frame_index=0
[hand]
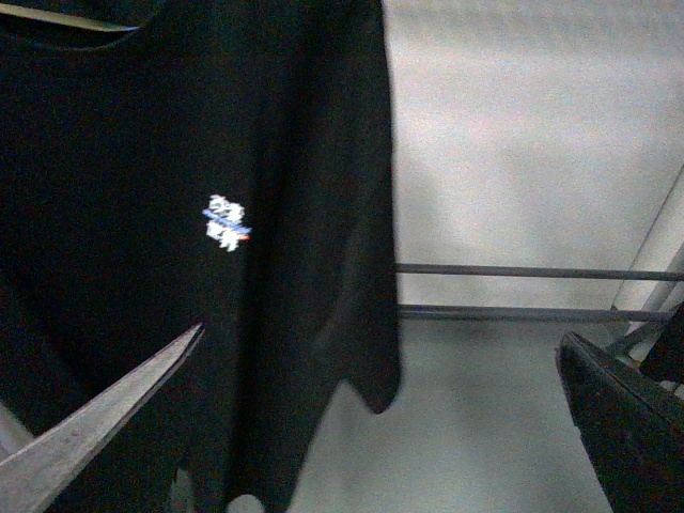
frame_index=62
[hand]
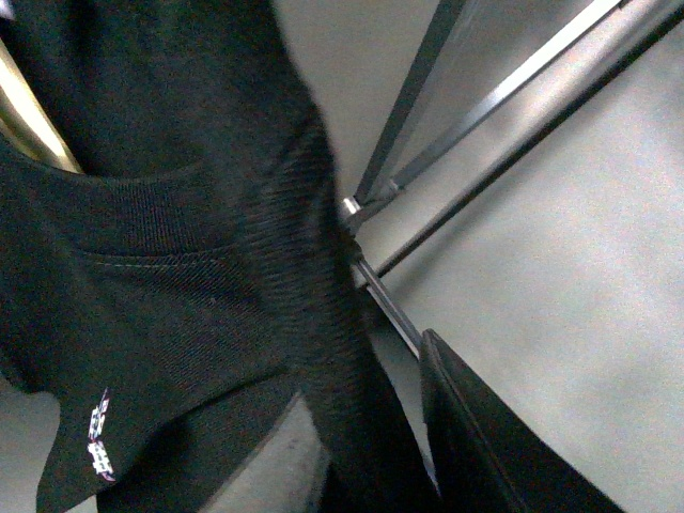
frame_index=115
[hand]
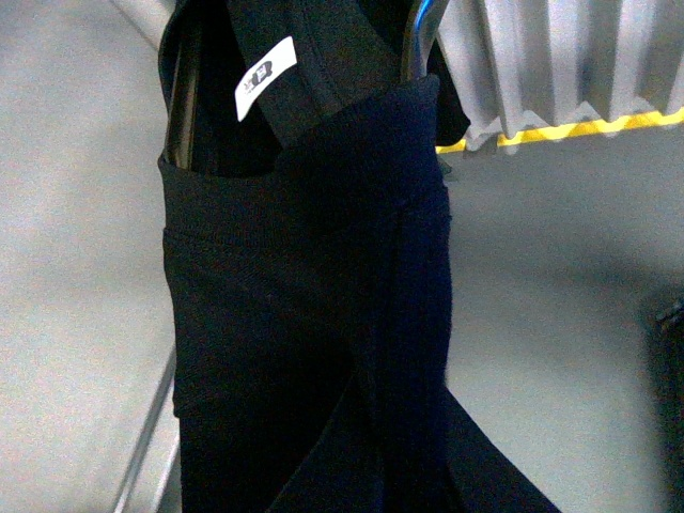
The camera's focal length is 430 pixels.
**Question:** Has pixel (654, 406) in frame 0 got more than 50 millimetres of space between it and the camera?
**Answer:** yes

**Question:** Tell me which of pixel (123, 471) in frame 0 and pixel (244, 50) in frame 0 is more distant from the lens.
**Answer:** pixel (244, 50) in frame 0

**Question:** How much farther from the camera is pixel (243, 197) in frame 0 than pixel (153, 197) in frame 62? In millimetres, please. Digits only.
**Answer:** 167

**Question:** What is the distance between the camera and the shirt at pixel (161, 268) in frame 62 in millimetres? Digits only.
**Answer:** 104

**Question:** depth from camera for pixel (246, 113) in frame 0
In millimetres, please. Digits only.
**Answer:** 233

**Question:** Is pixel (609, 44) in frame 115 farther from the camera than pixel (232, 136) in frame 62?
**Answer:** yes

